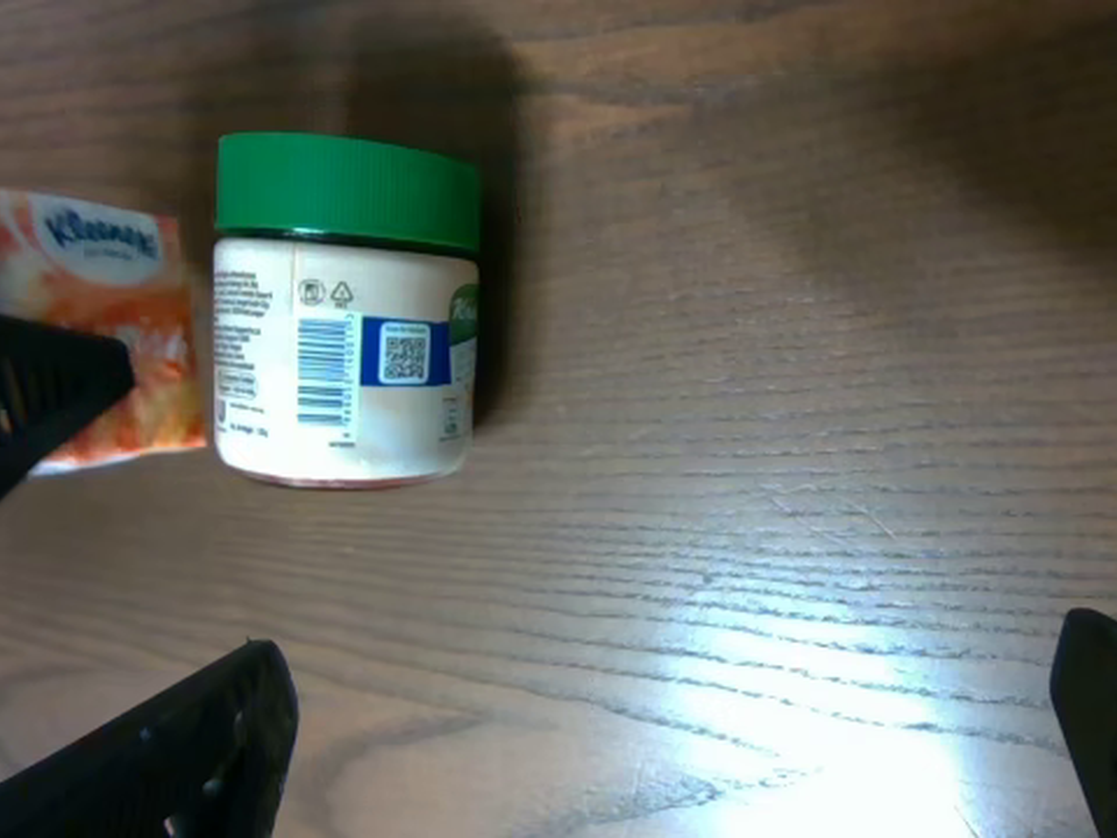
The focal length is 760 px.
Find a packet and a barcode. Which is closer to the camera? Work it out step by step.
Packet: pixel (68, 264), depth: about 20.4 cm
Barcode: pixel (326, 336), depth: about 17.7 cm
Compare the depths: 17.7 < 20.4
Closer: barcode
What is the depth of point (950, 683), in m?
0.195
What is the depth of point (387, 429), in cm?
18.3
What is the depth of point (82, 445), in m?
0.201
